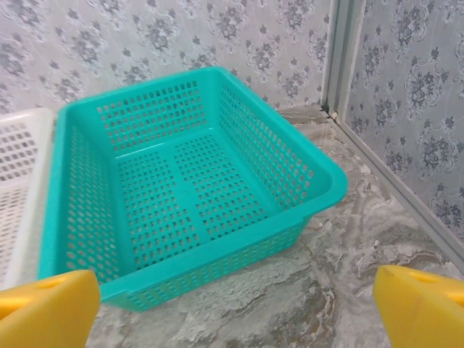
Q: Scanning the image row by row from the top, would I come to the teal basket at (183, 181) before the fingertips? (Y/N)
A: Y.
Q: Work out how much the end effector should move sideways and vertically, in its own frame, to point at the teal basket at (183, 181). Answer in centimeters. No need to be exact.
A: Move the gripper 7cm left and 12cm down.
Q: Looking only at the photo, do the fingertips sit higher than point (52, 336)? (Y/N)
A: Y.
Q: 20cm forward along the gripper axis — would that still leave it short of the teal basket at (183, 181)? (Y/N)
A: Y
